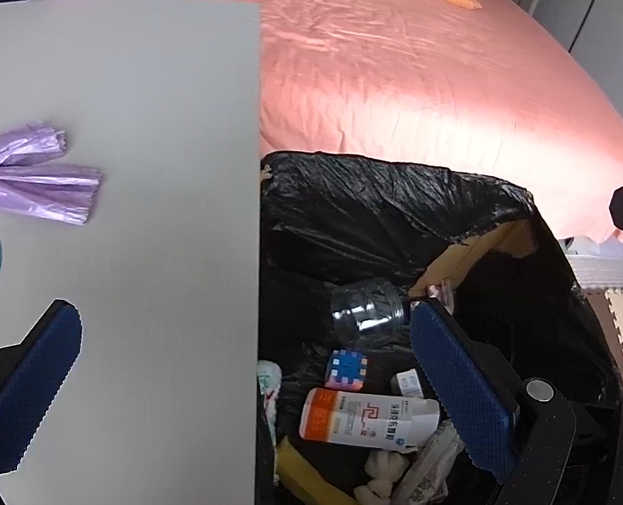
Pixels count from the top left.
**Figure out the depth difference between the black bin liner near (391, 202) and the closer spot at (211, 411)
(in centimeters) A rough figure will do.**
About 25 cm.

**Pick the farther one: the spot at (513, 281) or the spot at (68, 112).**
The spot at (513, 281).

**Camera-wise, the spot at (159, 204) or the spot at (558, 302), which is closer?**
The spot at (159, 204).

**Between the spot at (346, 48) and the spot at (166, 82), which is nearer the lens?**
The spot at (166, 82).

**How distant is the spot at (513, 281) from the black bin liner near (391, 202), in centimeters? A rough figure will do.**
About 19 cm.

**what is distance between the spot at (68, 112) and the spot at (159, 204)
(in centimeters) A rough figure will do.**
About 11 cm.

